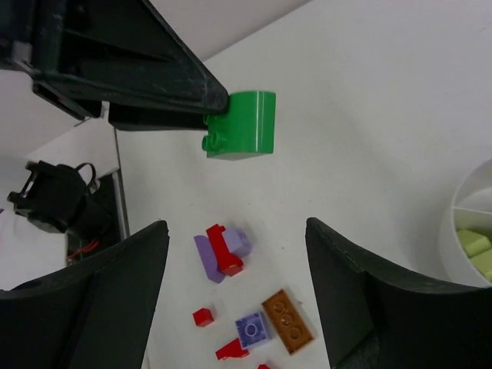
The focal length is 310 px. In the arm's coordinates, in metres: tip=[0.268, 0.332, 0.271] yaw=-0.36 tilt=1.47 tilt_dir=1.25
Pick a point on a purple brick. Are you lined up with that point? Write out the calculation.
Purple brick: at (251, 327)
Going straight down, the gripper lands at: (308, 318)
Gap right in the image ≈ -0.063 m
Gap up in the image ≈ -0.009 m
Image right, in the arm's axes = (cos(yaw), sin(yaw)) = (cos(-0.36), sin(-0.36)) = (0.936, -0.352)
Image up, in the arm's axes = (-sin(yaw), cos(yaw)) = (0.352, 0.936)
Move = gap right * image right + gap up * image up = -0.063 * (0.936, -0.352) + (-0.009) * (0.352, 0.936) = (-0.062, 0.014) m
New position = tip + move = (0.268, 0.332) + (-0.062, 0.014) = (0.206, 0.346) m
Length of the move = sqrt((-0.062)^2 + 0.014^2) = 0.064 m
Lined up (within 0.02 m)? 0.064 >= 0.02, so no
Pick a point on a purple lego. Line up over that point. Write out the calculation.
Purple lego: at (207, 255)
Going straight down, the gripper lands at: (308, 318)
Gap right in the image ≈ -0.115 m
Gap up in the image ≈ 0.076 m
Image right, in the arm's axes = (cos(yaw), sin(yaw)) = (cos(-0.36), sin(-0.36)) = (0.936, -0.352)
Image up, in the arm's axes = (-sin(yaw), cos(yaw)) = (0.352, 0.936)
Move = gap right * image right + gap up * image up = -0.115 * (0.936, -0.352) + 0.076 * (0.352, 0.936) = (-0.081, 0.112) m
New position = tip + move = (0.268, 0.332) + (-0.081, 0.112) = (0.187, 0.444) m
Length of the move = sqrt((-0.081)^2 + 0.112^2) = 0.138 m
Already lined up (within 0.02 m)? 0.138 >= 0.02, so no
